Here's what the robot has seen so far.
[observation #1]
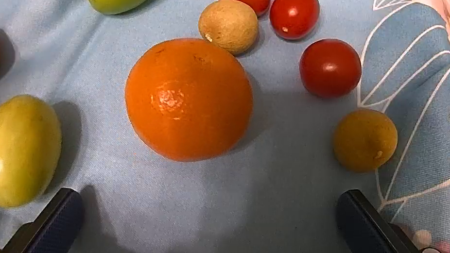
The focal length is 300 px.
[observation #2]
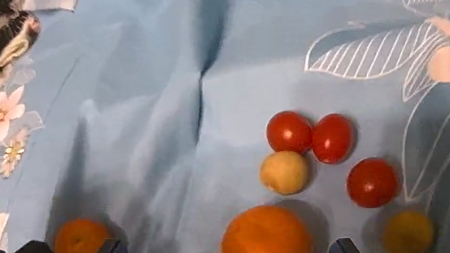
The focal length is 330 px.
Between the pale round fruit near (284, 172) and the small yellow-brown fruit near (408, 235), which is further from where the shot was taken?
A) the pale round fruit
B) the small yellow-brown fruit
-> A
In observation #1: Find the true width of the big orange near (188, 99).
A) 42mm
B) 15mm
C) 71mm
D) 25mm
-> A
